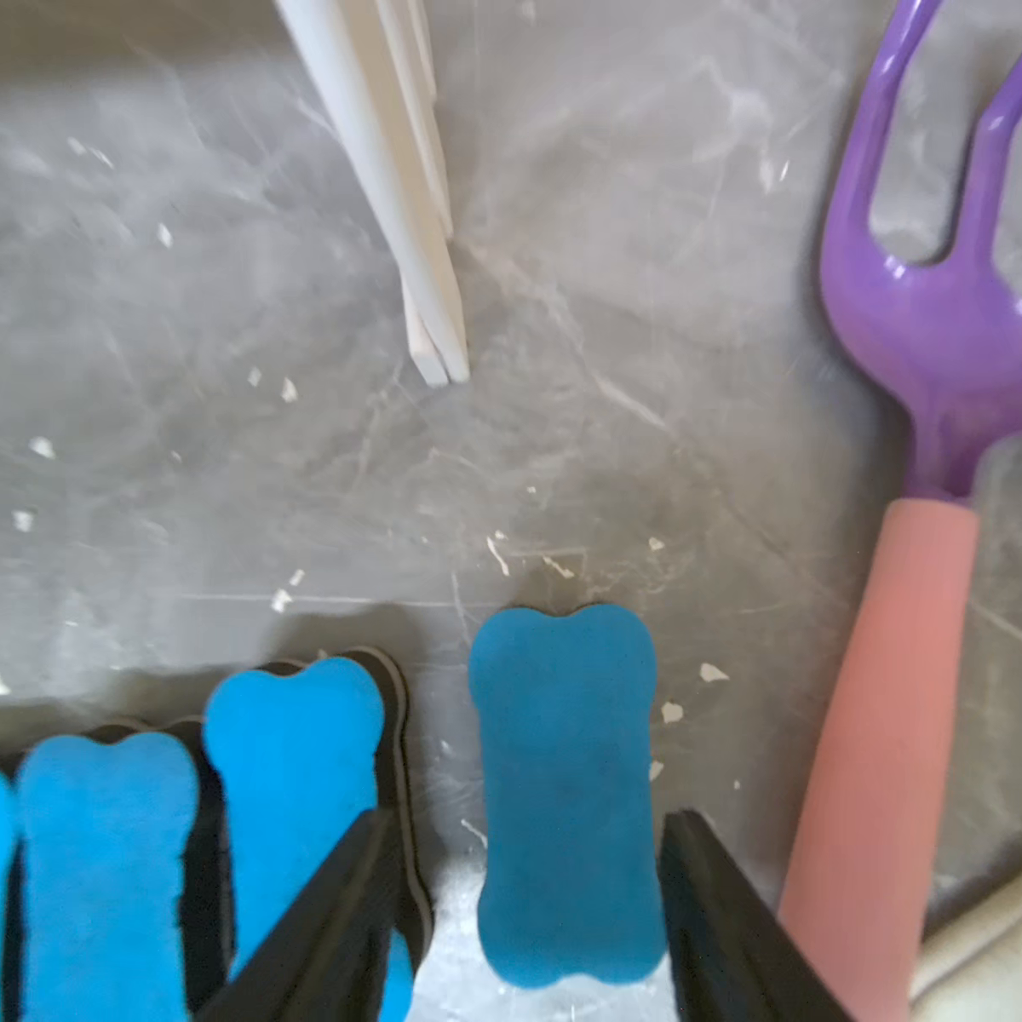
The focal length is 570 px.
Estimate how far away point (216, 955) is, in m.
0.122
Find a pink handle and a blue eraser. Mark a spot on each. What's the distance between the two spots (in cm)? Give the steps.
Pink handle: pixel (868, 828), depth ≈ 11.7 cm
Blue eraser: pixel (561, 675), depth ≈ 11.6 cm
Offset in the image plane ≈ 6.9 cm
Depth offset = 11.7 - 11.6 = 0.1 cm
Straight-line distance = √(offset in the image plane² + depth offset²) = √(6.9² + 0.1²) = 6.9 cm
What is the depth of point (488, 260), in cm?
14.8
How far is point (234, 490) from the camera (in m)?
0.145
